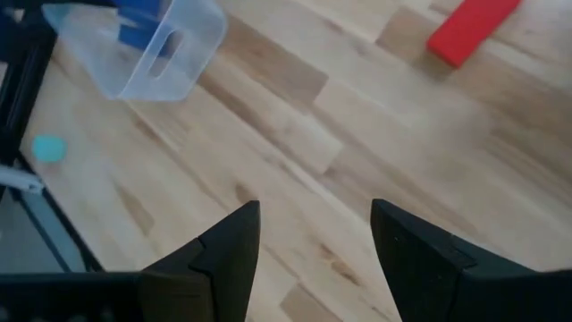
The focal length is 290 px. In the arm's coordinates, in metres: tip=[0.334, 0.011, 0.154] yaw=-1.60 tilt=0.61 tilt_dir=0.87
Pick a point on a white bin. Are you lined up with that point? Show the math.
White bin: pixel (136, 74)
Where the gripper would land if lowered vertically: (394, 184)
Offset right in the picture ≈ -0.218 m
Offset up in the picture ≈ 0.102 m
Picture right, in the arm's axes = (cos(yaw), sin(yaw)) = (cos(-1.60), sin(-1.60)) = (-0.029, -1.000)
Picture up, in the arm's axes = (-sin(yaw), cos(yaw)) = (1.000, -0.029)
Move = offset right × picture right + offset up × picture up = -0.218 × (-0.029, -1.000) + 0.102 × (1.000, -0.029) = (0.108, 0.215) m
Target = tip + move = (0.334, 0.011) + (0.108, 0.215) = (0.442, 0.226) m
Length of the move = √(0.108² + 0.215²) = 0.241 m
Lined up (within 0.02 m)? 0.241 ≥ 0.02, so no
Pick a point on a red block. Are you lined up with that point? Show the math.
Red block: pixel (479, 14)
Where the gripper would land if lowered vertically: (394, 184)
Offset right in the picture ≈ 0.062 m
Offset up in the picture ≈ 0.127 m
Picture right, in the arm's axes = (cos(yaw), sin(yaw)) = (cos(-1.60), sin(-1.60)) = (-0.029, -1.000)
Picture up, in the arm's axes = (-sin(yaw), cos(yaw)) = (1.000, -0.029)
Move = offset right × picture right + offset up × picture up = 0.062 × (-0.029, -1.000) + 0.127 × (1.000, -0.029) = (0.125, -0.066) m
Target = tip + move = (0.334, 0.011) + (0.125, -0.066) = (0.459, -0.055) m
Length of the move = √(0.125² + (-0.066)²) = 0.141 m
Lined up (within 0.02 m)? 0.141 ≥ 0.02, so no
